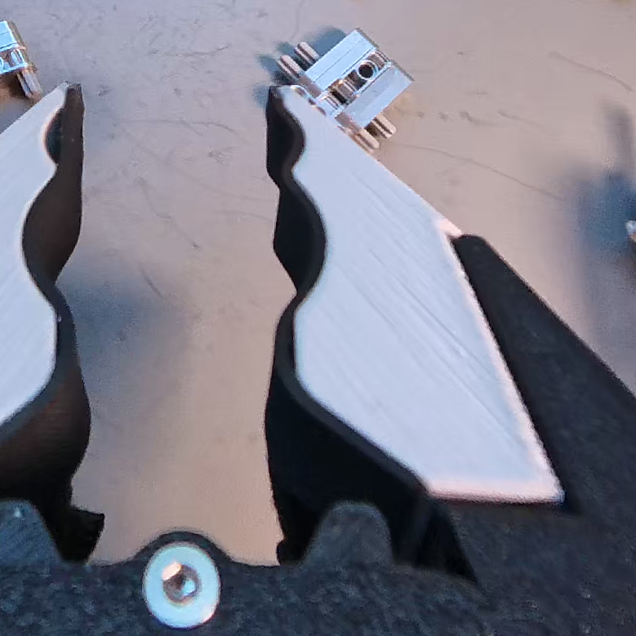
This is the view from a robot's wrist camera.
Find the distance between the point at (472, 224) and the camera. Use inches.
Looks like 8.2in.

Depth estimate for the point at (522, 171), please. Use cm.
21.7cm, roughly.

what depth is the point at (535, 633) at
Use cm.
Roughly 6.1cm from the viewpoint.

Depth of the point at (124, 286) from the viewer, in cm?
I'd say 16.9cm.

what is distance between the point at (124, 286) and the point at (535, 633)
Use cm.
~13.0cm

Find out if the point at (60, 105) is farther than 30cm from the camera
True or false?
false

